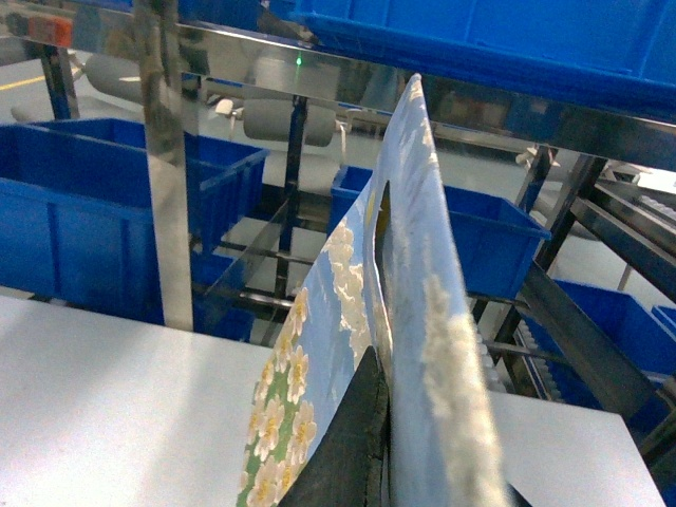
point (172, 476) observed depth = 39.6 cm
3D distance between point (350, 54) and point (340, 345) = 29.9 cm
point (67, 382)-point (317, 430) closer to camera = Point (317, 430)
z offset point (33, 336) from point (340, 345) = 36.7 cm
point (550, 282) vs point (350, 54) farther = Point (550, 282)
